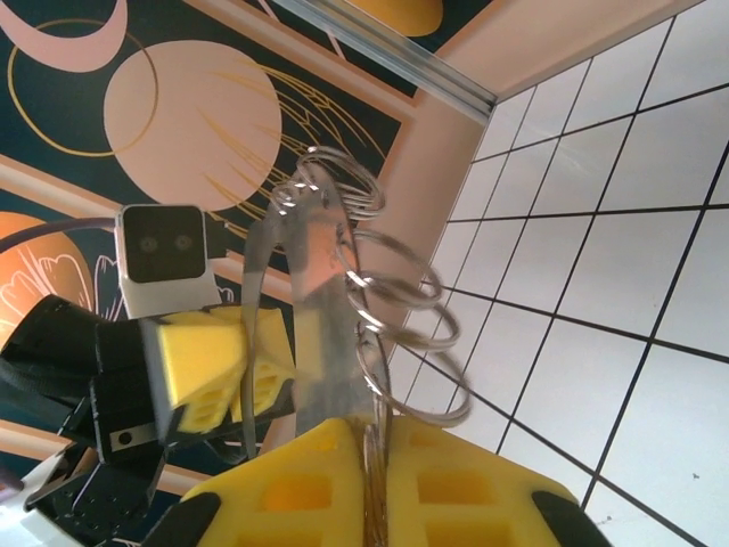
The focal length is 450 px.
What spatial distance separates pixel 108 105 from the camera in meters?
0.63

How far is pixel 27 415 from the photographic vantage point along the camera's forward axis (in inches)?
10.70

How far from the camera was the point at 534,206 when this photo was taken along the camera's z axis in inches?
19.58

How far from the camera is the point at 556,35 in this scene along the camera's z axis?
0.56 meters

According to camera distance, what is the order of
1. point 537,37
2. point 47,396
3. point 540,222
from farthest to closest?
1. point 537,37
2. point 540,222
3. point 47,396

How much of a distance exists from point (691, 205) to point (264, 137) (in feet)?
1.88

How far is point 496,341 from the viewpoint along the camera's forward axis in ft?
1.53

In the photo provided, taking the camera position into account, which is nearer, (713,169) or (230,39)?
(713,169)

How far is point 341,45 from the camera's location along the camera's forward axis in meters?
0.71

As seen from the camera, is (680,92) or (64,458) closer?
(64,458)

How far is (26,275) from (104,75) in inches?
11.57

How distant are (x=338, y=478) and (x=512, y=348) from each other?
0.40 meters

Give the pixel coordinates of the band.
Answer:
[320,309]

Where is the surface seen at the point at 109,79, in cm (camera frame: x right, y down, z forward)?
(-35.7, -28.0, 62.6)

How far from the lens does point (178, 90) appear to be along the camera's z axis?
0.66 meters

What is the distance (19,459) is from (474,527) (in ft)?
2.30

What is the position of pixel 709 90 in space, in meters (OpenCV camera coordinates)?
(0.268, -0.146, 0.347)

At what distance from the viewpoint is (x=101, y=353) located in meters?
0.22
